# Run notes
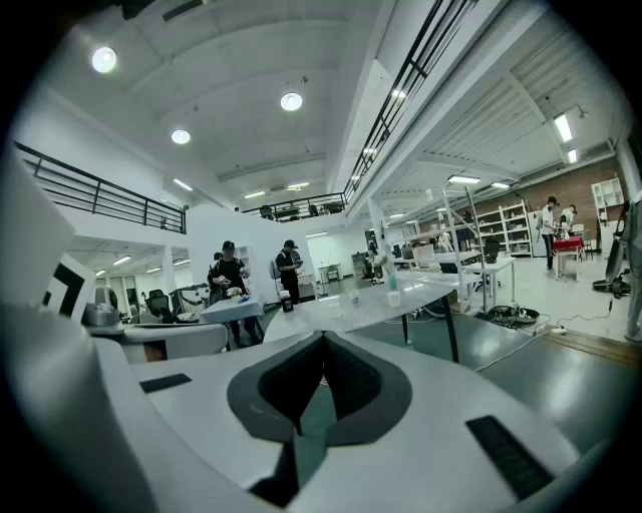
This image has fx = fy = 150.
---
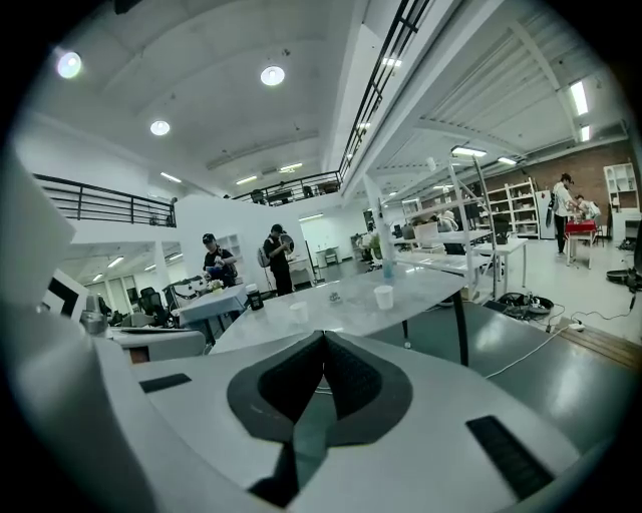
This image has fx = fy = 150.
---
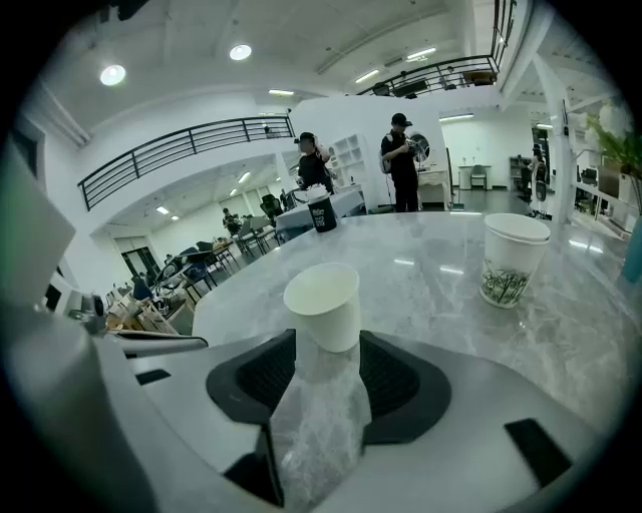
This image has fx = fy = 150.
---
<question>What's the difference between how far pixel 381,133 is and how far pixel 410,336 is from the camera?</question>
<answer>2.37 meters</answer>
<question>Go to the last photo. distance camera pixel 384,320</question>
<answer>0.16 meters</answer>
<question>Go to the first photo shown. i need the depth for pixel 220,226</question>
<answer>3.87 meters</answer>
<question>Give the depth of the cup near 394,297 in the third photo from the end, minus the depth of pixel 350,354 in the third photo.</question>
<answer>0.63 meters</answer>
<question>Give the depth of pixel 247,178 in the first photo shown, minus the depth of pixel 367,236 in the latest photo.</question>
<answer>5.85 meters</answer>
